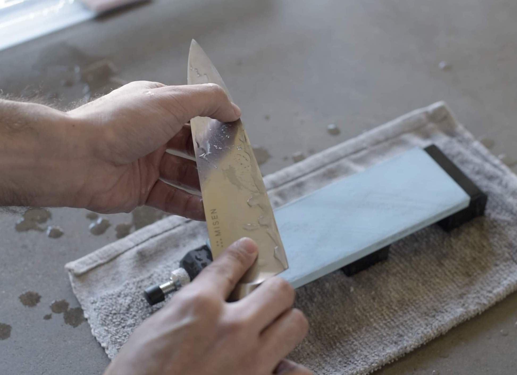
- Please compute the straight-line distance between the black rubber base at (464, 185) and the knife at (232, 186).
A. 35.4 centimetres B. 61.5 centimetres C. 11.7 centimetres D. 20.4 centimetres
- D.
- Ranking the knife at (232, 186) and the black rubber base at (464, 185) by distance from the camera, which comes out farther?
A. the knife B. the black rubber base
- B.
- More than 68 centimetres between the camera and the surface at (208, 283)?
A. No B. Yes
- A.
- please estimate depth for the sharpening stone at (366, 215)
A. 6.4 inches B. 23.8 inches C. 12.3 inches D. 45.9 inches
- B.
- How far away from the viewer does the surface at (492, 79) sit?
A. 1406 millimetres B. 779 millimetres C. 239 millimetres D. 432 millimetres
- B.
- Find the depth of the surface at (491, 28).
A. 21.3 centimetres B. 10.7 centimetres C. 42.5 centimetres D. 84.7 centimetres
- D.
